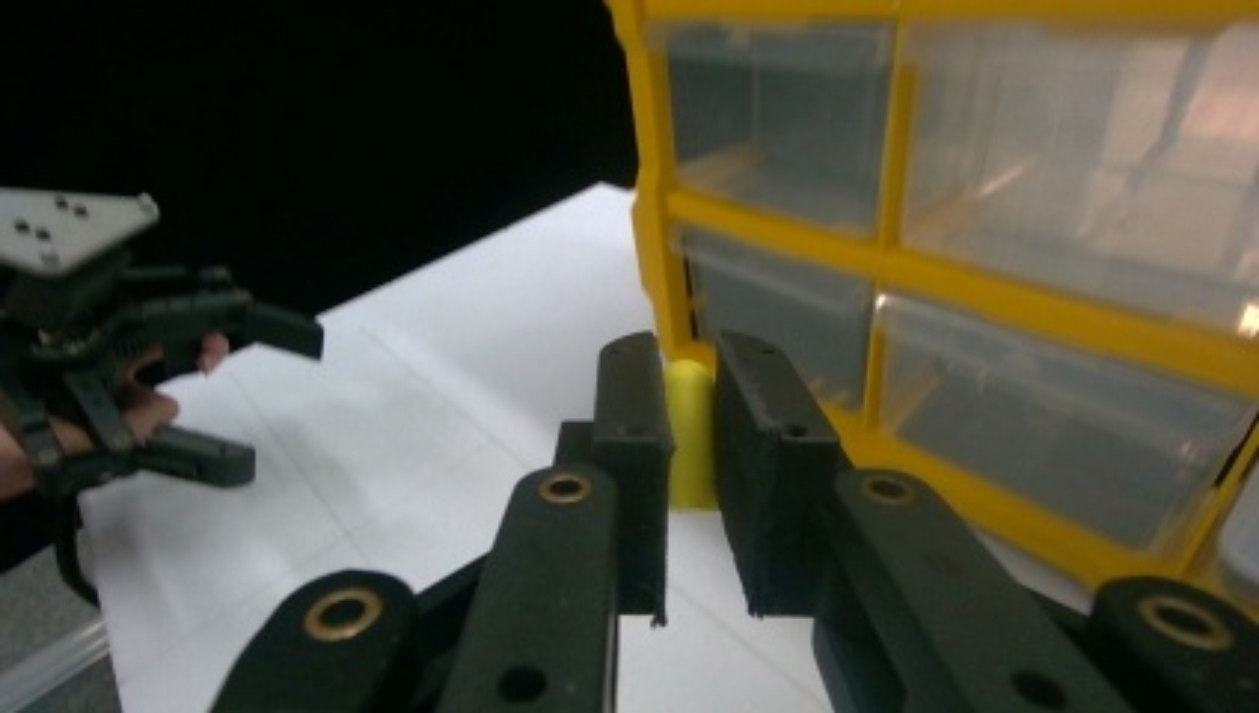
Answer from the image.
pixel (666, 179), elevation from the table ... 12.7cm
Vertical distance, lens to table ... 24.5cm
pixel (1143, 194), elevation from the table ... 15.7cm
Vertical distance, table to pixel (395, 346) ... 0.0cm
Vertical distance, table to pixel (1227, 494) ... 7.0cm
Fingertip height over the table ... 17.4cm
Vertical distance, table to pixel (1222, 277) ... 13.8cm
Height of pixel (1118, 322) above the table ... 12.0cm
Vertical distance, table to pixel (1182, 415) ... 9.4cm
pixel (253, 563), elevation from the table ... 0.0cm
